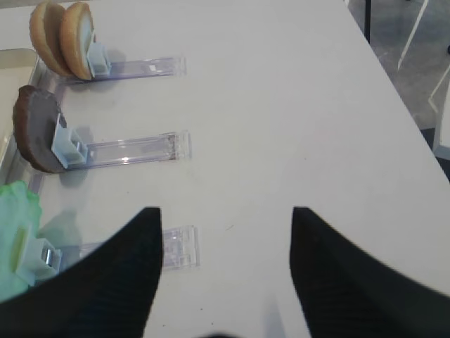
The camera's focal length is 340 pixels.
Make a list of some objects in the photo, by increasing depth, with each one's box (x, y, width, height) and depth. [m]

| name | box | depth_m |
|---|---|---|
| green toy lettuce | [0, 181, 42, 120] | 0.296 |
| clear plastic rail | [57, 226, 143, 46] | 0.328 |
| toy burger bun | [13, 85, 52, 88] | 0.335 |
| clear plastic rail | [68, 131, 123, 40] | 0.405 |
| toy burger bun | [60, 2, 34, 78] | 0.405 |
| toy burger bun | [30, 1, 42, 75] | 0.408 |
| clear plastic rail | [62, 57, 124, 28] | 0.490 |
| beige tray | [0, 49, 46, 136] | 0.502 |

